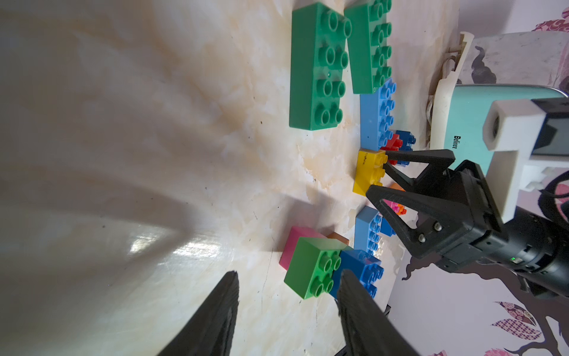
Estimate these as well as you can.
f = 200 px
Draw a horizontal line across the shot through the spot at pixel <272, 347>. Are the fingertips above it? yes
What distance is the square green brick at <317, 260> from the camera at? 12.6 centimeters
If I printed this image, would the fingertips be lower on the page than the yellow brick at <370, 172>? yes
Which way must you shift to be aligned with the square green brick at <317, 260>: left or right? right
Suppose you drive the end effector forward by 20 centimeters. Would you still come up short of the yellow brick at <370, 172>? no
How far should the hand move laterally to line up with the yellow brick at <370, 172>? right 9.3 centimeters
